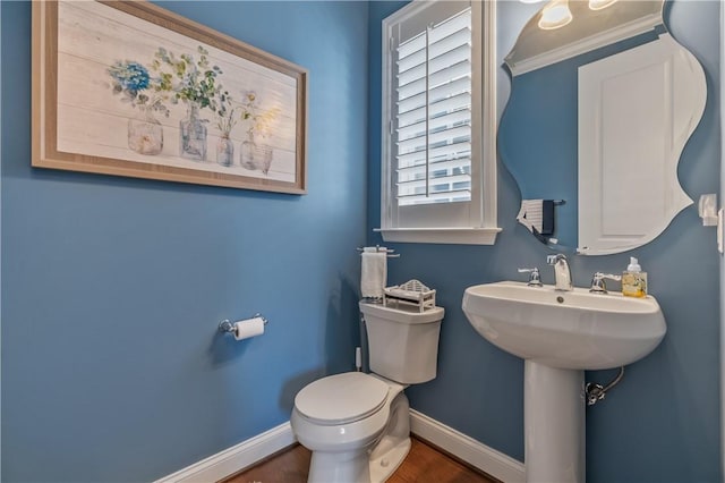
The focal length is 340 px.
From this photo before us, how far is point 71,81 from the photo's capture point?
1.07 m

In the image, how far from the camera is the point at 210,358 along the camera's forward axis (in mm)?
1398

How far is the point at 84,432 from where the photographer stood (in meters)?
1.13

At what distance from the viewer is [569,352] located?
95 centimetres

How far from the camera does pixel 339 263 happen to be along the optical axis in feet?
6.04

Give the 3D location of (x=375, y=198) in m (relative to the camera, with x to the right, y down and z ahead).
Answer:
(0.07, -0.24, 1.93)

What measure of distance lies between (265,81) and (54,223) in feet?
3.17

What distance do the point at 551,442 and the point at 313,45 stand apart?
6.44 ft

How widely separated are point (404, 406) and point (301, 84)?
1665 mm

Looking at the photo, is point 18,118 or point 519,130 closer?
point 18,118

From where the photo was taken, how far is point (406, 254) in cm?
180

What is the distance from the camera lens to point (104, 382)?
3.80 feet

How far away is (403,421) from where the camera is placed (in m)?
1.68

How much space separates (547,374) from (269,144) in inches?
56.3

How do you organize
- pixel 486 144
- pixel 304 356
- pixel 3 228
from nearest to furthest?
pixel 3 228 < pixel 486 144 < pixel 304 356

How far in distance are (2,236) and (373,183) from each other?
1.51 meters

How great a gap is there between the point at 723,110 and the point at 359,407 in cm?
142

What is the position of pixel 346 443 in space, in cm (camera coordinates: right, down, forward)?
(-6, 70, 116)

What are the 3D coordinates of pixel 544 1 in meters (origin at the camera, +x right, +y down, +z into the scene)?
(0.70, -0.93, 1.30)

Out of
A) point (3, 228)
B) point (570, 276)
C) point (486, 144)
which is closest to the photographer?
point (3, 228)

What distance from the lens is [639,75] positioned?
111cm

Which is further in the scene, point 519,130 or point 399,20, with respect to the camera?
point 399,20
